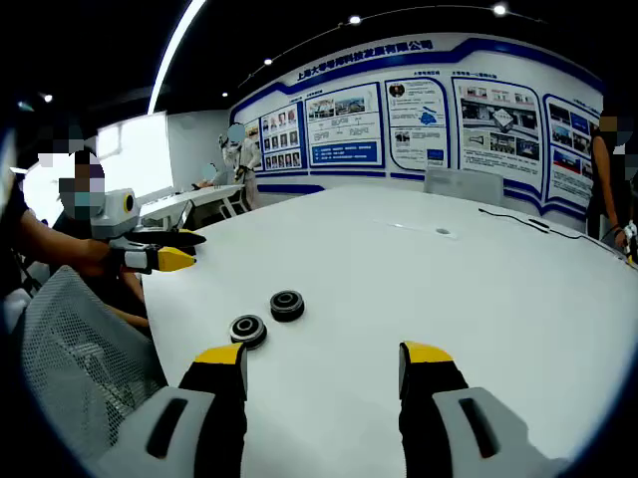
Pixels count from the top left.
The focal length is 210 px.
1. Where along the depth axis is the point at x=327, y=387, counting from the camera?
0.16 m
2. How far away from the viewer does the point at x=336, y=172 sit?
2.66 m
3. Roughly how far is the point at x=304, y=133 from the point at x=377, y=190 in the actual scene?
2.17 m
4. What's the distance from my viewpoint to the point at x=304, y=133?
2.70 m
